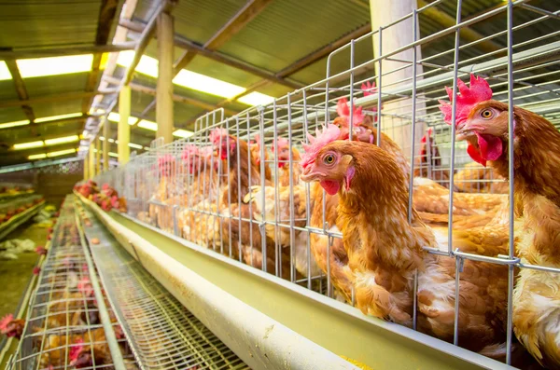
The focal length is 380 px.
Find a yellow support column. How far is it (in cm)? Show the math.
Position in the image: (164, 78)
Opposite edges: (165, 13), (165, 143)
Apparent span = 143 − 13 = 130 px
Actual span ≈ 120.0 cm
Distance from the camera = focal length × actual span ÷ apparent span = 380 × 120.0 ÷ 130 = 350.8 cm
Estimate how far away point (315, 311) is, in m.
1.194
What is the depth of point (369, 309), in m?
1.119
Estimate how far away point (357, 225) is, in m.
1.184
